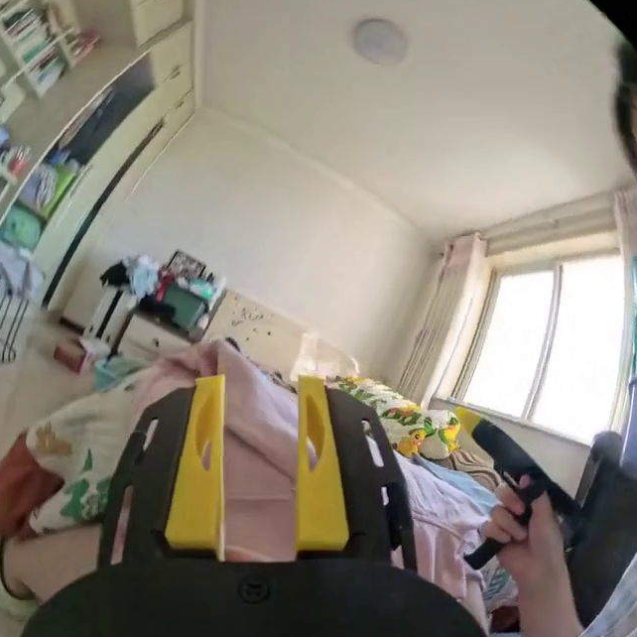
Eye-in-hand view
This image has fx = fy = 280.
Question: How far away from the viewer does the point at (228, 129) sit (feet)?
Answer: 10.4 ft

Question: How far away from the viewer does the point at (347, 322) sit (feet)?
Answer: 11.4 ft

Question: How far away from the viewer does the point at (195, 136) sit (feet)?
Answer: 9.8 ft

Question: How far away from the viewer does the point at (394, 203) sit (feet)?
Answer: 12.3 ft

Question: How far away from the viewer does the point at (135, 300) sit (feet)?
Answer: 6.7 ft

